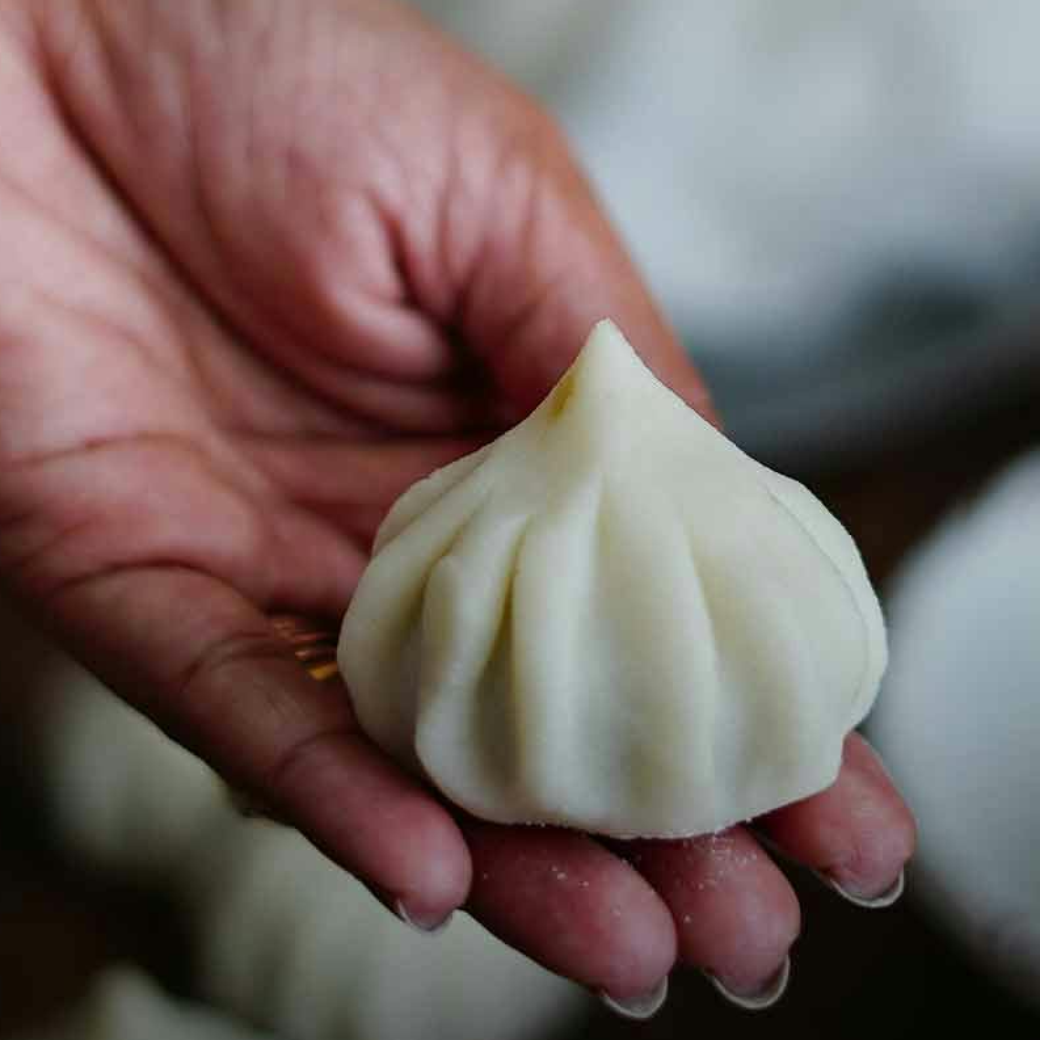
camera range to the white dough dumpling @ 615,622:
38.4cm
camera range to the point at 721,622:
38.3cm
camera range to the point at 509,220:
42.7cm
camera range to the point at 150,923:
54.6cm
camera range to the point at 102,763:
55.2cm
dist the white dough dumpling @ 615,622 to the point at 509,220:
6.4cm
